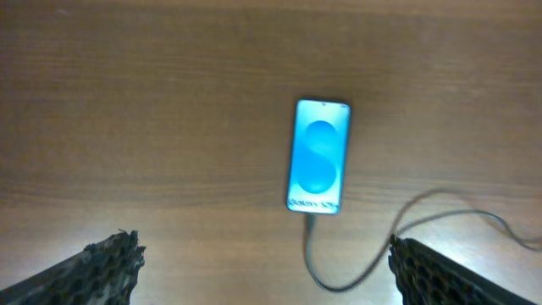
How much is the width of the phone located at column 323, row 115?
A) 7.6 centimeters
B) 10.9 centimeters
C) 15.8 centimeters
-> A)
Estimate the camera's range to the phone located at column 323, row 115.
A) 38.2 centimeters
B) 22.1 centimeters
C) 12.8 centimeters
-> A)
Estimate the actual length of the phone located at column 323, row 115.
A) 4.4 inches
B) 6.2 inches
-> B)
